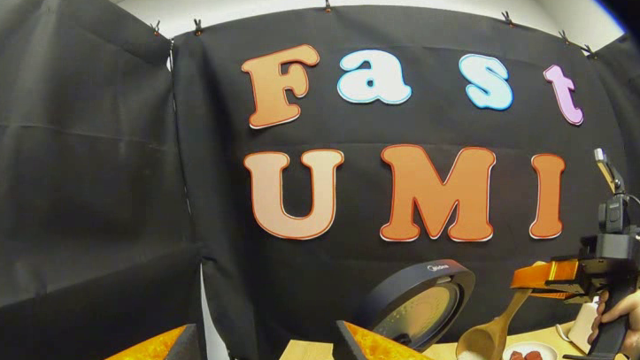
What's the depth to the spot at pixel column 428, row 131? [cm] About 81.2cm.
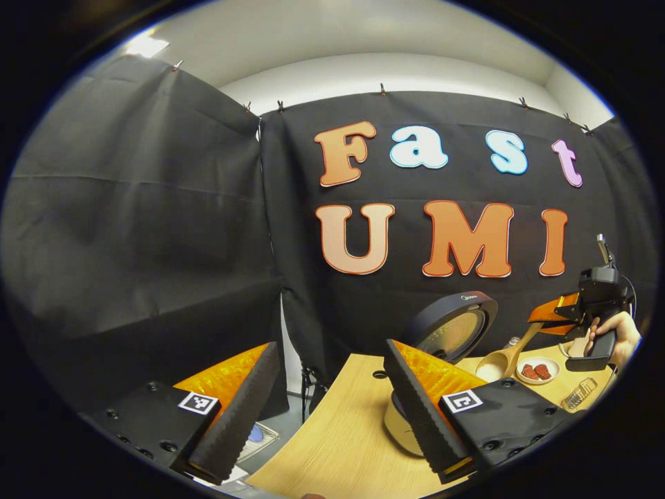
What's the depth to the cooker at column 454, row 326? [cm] About 35.8cm.
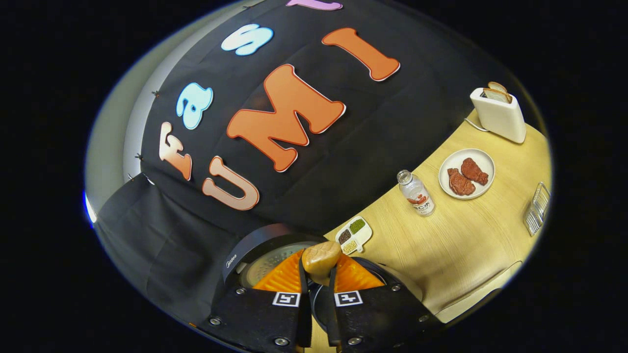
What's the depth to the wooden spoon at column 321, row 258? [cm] About 10.3cm.
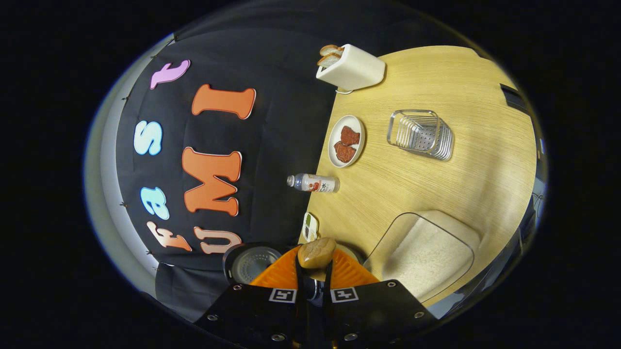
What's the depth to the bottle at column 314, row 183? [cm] About 52.0cm.
